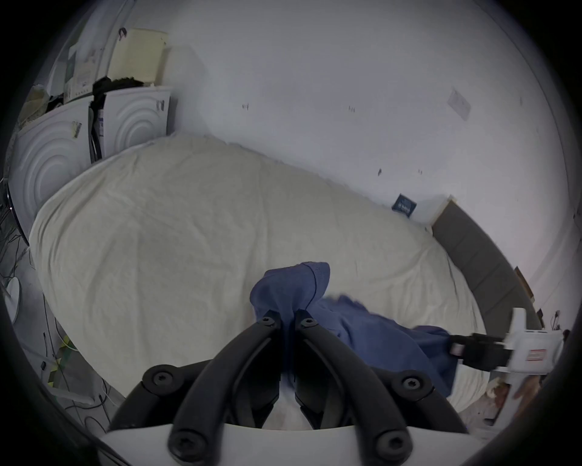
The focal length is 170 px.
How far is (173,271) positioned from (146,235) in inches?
4.92

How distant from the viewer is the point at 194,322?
0.228 meters

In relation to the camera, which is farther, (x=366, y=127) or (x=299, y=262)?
(x=366, y=127)

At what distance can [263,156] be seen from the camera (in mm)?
926

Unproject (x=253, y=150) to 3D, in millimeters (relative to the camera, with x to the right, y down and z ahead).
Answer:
(-257, -564, 1071)

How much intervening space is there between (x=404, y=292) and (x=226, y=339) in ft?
1.639

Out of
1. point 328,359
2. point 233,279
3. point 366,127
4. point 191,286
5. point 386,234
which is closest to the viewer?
point 328,359

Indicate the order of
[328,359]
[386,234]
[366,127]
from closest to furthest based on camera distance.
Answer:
1. [328,359]
2. [386,234]
3. [366,127]

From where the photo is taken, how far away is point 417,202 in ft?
3.428

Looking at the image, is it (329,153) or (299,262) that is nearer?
(299,262)

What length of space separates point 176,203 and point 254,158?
56.5cm

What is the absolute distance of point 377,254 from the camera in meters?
0.542

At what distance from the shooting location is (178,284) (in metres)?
0.262

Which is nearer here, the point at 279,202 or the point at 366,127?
the point at 279,202

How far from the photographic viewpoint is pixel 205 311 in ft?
0.819

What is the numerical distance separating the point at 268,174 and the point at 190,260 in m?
0.538

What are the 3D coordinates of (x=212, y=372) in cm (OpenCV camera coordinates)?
(-2.8, 5.0, 4.5)

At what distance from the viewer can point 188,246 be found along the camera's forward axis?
0.327 meters

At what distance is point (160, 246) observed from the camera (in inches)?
11.77

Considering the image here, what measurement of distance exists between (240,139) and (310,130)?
479 mm

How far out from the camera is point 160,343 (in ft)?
0.589

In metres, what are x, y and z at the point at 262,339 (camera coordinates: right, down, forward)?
(-0.014, 0.050, 0.072)

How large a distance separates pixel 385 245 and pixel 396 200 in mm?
669
